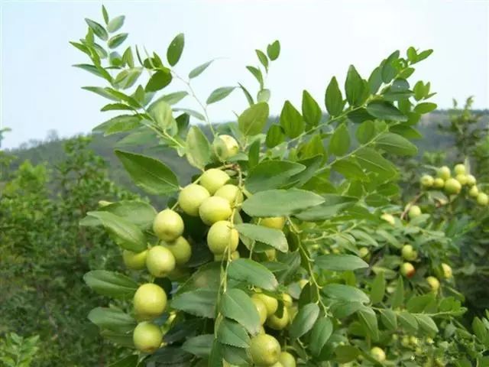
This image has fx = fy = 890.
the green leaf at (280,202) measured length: 62 millimeters.
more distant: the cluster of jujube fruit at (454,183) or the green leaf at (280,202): The cluster of jujube fruit.
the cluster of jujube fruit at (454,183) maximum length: 118 millimeters.
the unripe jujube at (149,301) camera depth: 701 millimeters.
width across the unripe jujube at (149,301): 25 millimeters.
